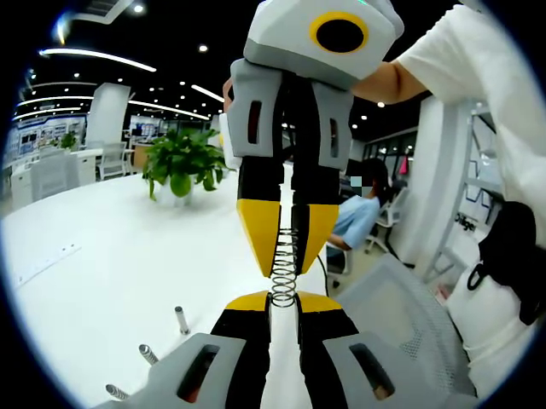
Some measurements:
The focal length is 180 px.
> how far past the spot at (155, 256) is the spot at (409, 233), depth-wise
The spot at (409, 233) is 1727mm farther back.
> Quick one: depth of the spot at (426, 198)?
Around 1796mm.
> Not the pixel distance, the real one: how far is the spot at (155, 256) from the spot at (193, 145)?
I'd say 375mm.
> How do the spot at (193, 145) and the spot at (289, 170) compare, which is closer to the camera?
The spot at (193, 145) is closer to the camera.
> Measure how far the spot at (212, 296) and the spot at (212, 210) are from each other.
Roughly 437mm in a straight line.
> Give me the direct distance from the spot at (409, 233) to the spot at (426, 198).
roughly 572mm
